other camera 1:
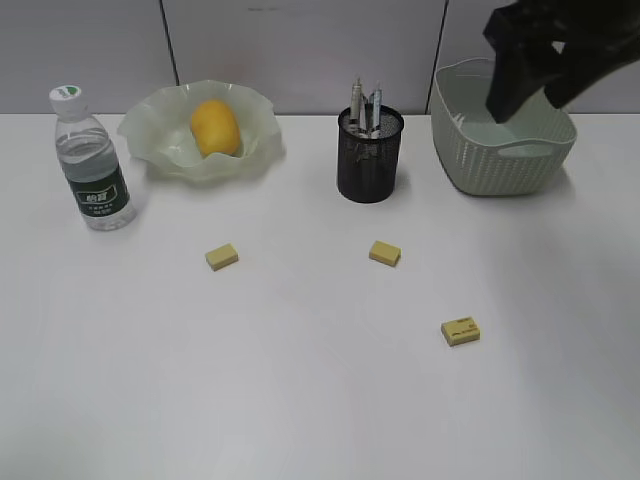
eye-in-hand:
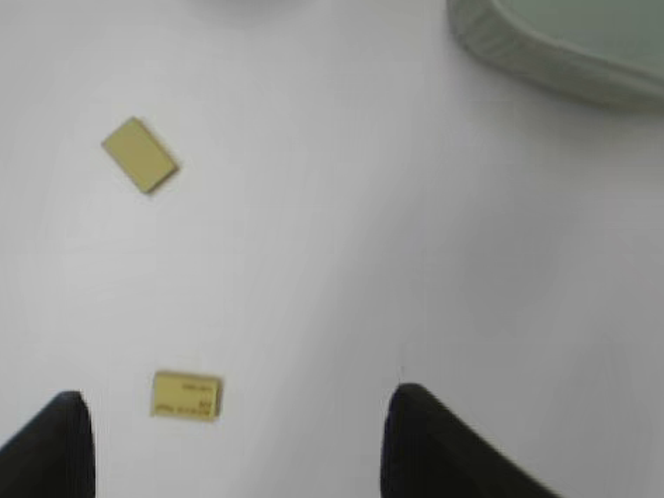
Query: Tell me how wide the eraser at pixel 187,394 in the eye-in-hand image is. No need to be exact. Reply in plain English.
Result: My estimate is 1 inch.
